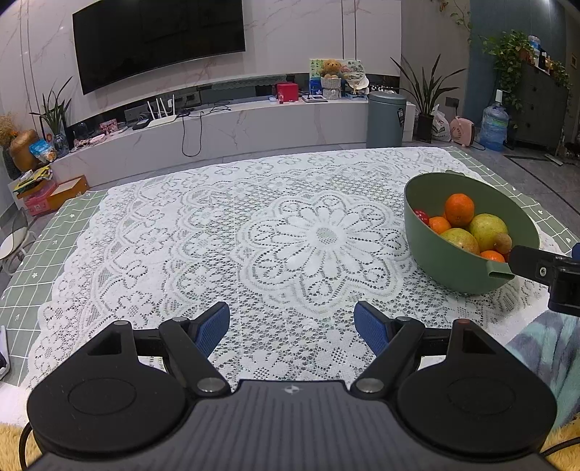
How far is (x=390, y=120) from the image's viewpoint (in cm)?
150.2

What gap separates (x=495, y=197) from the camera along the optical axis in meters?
0.322

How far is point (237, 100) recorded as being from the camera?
1.733 m

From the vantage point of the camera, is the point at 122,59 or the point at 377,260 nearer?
the point at 377,260

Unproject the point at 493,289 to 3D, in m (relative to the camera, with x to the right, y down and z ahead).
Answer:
(0.233, 0.054, 0.246)

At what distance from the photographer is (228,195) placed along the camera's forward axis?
49.1 centimetres

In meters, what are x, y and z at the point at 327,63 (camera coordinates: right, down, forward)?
(0.257, -1.278, 1.615)

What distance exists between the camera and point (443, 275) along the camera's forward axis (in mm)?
270

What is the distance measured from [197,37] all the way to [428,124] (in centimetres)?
181.5

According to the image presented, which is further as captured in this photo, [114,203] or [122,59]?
[122,59]

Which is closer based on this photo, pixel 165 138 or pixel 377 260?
pixel 377 260

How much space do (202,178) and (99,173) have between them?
5.300ft

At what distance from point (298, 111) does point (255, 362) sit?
1.687 metres

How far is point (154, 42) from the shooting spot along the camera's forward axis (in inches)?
49.05

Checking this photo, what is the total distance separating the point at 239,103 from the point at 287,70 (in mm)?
420

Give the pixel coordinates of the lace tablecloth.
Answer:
[253, 235]

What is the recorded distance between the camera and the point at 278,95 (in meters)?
1.675

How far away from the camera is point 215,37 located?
1.333m
